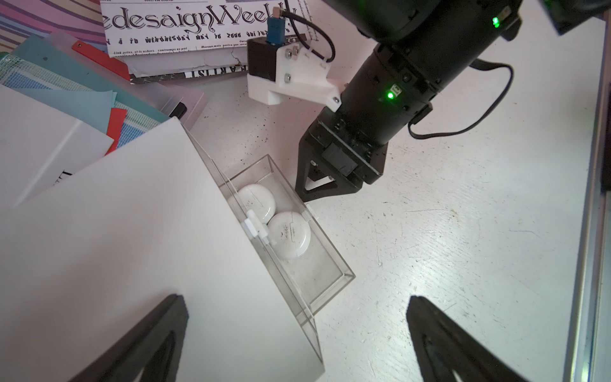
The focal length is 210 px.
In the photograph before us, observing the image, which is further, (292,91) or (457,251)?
(457,251)

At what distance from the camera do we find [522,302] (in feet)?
0.779

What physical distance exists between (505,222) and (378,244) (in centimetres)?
16.4

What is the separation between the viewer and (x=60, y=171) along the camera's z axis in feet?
0.679

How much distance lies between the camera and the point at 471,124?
30.9 cm

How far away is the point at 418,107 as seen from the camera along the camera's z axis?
161 millimetres

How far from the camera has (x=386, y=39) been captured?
0.137 meters

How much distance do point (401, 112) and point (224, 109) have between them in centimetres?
24.6

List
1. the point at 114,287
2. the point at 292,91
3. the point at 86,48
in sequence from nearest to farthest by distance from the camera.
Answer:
the point at 114,287, the point at 292,91, the point at 86,48

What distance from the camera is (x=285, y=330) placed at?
0.329ft

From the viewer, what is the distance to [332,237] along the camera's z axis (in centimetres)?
25.6

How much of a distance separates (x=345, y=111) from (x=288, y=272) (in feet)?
0.561

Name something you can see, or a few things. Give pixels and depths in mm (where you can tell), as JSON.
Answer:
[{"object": "newspaper", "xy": [198, 26], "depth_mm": 267}, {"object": "white cabinet", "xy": [131, 232], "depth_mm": 112}, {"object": "pulled-out clear drawer", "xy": [331, 274]}]

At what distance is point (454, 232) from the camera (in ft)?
0.856

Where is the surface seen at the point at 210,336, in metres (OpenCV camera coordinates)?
(-0.044, 0.065, 0.099)

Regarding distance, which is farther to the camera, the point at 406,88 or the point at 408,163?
the point at 408,163

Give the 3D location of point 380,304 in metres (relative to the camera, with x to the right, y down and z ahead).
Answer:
(0.081, 0.120, 0.234)

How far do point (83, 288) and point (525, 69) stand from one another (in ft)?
1.862
